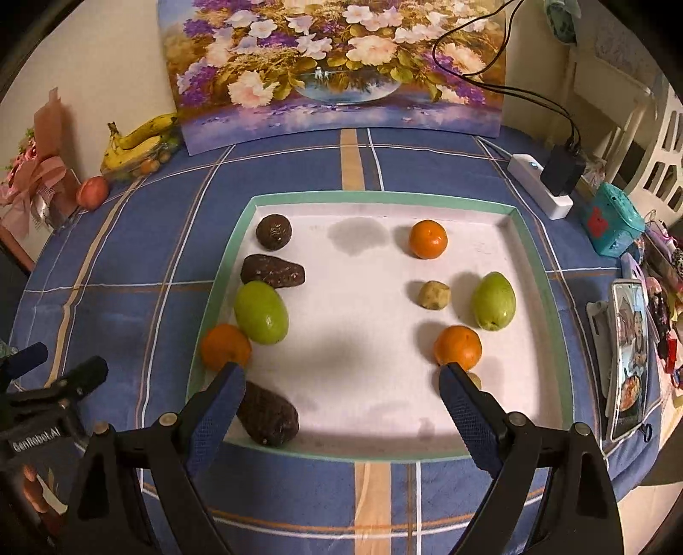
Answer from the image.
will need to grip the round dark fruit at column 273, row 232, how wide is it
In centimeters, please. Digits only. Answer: 3.5
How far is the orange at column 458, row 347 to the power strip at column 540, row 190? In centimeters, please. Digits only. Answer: 28.5
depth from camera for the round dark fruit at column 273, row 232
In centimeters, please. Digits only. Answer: 23.3
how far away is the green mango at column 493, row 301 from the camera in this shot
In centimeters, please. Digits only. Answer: 17.3
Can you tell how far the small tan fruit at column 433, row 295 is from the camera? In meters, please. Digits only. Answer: 0.193
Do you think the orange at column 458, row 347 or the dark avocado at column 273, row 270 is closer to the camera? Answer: orange
